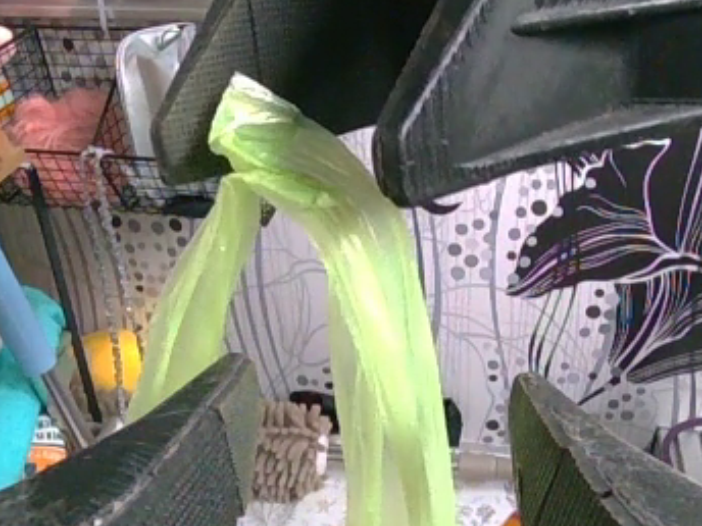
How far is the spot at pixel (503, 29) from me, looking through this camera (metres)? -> approx. 0.121 metres
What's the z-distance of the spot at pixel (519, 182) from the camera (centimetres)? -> approx. 75.2 centimetres
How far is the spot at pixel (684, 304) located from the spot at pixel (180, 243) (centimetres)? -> approx. 53.4 centimetres
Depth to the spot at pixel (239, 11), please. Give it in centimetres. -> approx. 15.3 centimetres
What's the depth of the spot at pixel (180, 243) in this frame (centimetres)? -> approx. 88.1 centimetres
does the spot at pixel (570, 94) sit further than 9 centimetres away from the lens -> yes
